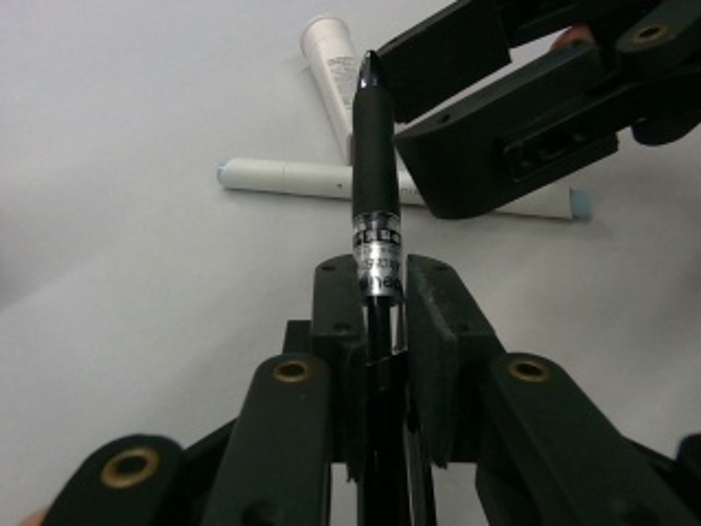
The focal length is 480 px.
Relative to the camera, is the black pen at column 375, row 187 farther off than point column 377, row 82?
nope
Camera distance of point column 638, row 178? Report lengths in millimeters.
approximately 211 mm
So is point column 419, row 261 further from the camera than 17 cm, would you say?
nope
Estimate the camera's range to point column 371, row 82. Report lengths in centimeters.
approximately 12.5 cm
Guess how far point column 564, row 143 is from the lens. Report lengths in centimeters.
approximately 8.5 cm
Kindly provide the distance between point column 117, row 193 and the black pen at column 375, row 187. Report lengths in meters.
approximately 0.148 m
